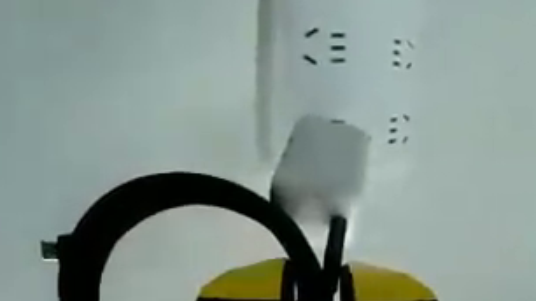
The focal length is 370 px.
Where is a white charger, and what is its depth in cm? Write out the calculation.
Location: (324, 161)
Endpoints: (280, 158), (362, 185)
Span in pixels = √((362 − 280)² + (185 − 158)²) = 86 px
Real span ≈ 3.5 cm
Depth = focal length × real span ÷ span in pixels = 370 × 3.5 ÷ 86 = 15.1 cm
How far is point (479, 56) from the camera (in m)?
0.305
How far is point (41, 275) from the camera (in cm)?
14.8
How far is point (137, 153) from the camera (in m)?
0.175
